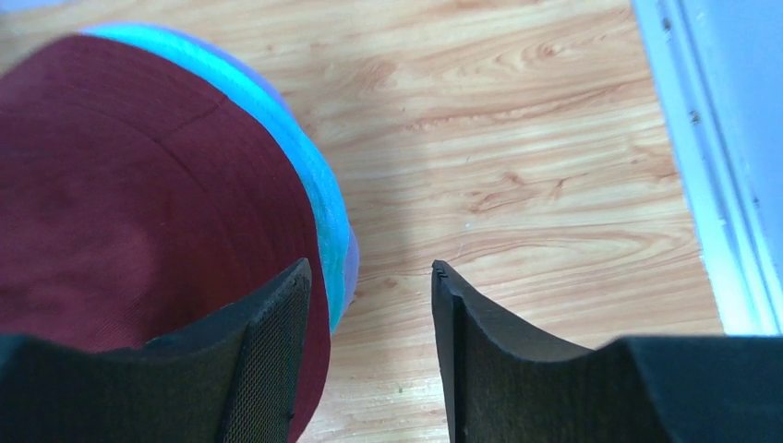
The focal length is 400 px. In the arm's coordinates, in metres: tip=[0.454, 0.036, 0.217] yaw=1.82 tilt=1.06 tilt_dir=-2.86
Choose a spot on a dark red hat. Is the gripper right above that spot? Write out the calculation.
Dark red hat: pixel (156, 212)
Where the gripper would land: (396, 284)
Offset right in the image ≈ -0.066 m
Offset up in the image ≈ 0.017 m
Image right, in the arm's axes = (cos(yaw), sin(yaw)) = (cos(1.82), sin(1.82)) = (-0.247, 0.969)
Image up, in the arm's axes = (-sin(yaw), cos(yaw)) = (-0.969, -0.247)
Move = offset right × image right + offset up × image up = -0.066 × (-0.247, 0.969) + 0.017 × (-0.969, -0.247) = (0.000, -0.068) m
New position = tip + move = (0.454, 0.036) + (0.000, -0.068) = (0.454, -0.032) m
Distance to move = √(0.000² + (-0.068)²) = 0.068 m
Lined up (within 0.02 m)? 0.068 ≥ 0.02, so no
